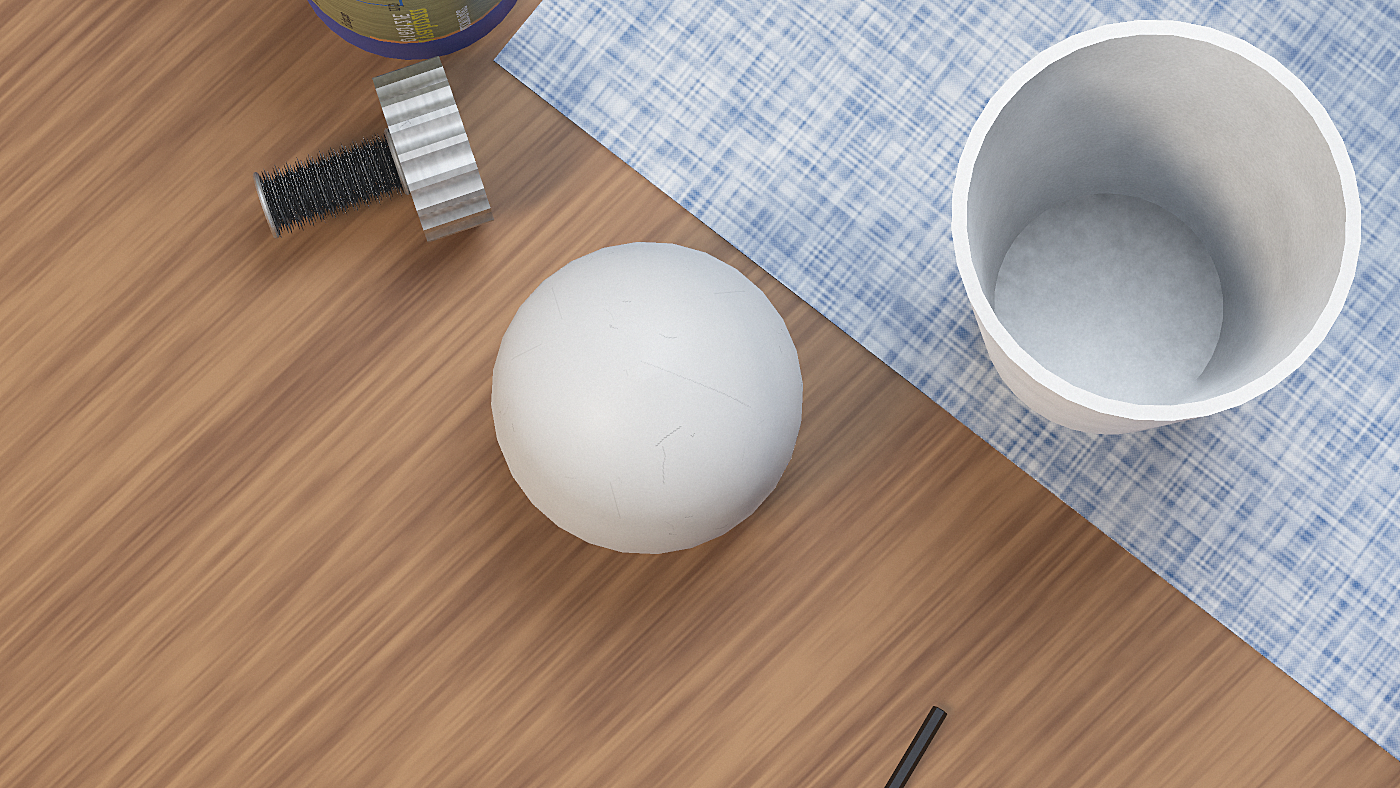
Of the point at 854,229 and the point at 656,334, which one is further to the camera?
the point at 854,229

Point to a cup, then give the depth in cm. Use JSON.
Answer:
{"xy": [1153, 226], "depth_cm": 85.3}

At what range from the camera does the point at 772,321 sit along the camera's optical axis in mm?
807

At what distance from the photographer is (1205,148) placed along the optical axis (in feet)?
2.668

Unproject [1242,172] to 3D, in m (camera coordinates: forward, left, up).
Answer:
(0.809, -0.115, 0.047)

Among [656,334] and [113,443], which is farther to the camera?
[113,443]

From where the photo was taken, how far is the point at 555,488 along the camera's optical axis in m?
0.799

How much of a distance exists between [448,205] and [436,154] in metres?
0.012

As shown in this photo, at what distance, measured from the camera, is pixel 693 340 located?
2.588 ft

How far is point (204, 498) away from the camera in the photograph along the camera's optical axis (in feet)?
2.785

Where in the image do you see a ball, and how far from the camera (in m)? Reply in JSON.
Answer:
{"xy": [647, 397], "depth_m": 0.785}

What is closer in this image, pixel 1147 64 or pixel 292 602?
pixel 1147 64

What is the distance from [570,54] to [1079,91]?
0.132 meters

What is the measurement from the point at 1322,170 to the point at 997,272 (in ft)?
0.332

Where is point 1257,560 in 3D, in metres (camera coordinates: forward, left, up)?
(0.845, -0.123, -0.037)

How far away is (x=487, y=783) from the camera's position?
838mm

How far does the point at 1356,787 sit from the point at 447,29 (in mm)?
260

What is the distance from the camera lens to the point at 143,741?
840 mm

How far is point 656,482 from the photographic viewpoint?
790 millimetres
